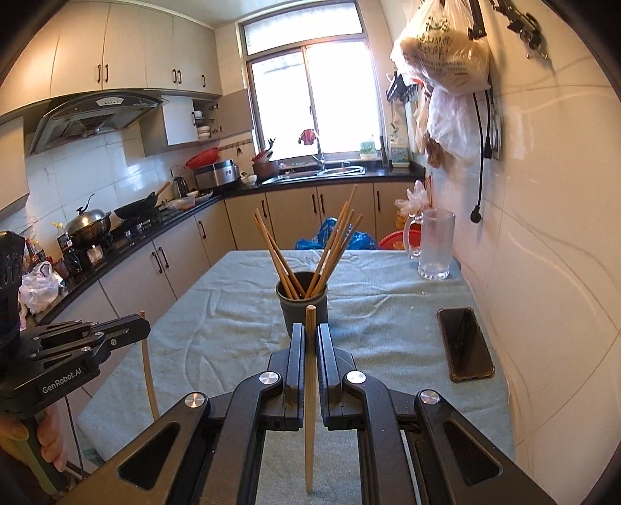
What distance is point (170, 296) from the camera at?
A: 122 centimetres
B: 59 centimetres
A: 122 centimetres

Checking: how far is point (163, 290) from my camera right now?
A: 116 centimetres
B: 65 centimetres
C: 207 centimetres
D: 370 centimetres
A: 116 centimetres

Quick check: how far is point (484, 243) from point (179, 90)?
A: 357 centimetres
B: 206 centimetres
B: 206 centimetres

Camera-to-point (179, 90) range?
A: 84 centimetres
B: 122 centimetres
B: 122 centimetres

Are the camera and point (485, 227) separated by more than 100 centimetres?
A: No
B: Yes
A: No

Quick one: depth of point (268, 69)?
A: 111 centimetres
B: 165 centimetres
B: 165 centimetres

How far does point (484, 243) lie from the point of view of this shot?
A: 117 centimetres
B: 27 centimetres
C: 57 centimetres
C: 57 centimetres

